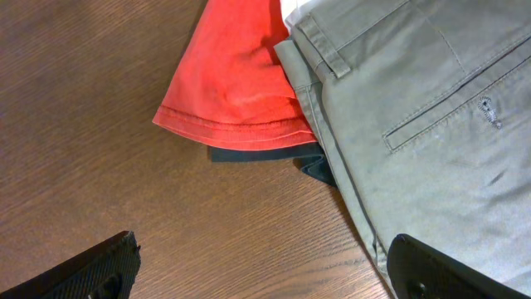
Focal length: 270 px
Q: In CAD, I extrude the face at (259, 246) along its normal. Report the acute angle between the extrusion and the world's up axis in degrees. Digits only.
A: 0
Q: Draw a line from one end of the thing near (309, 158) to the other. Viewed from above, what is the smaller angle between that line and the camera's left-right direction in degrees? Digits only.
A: 11
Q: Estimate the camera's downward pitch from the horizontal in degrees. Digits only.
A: 88
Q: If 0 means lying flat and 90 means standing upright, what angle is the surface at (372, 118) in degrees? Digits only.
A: 8
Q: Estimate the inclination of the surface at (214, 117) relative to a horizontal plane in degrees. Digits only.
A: 9
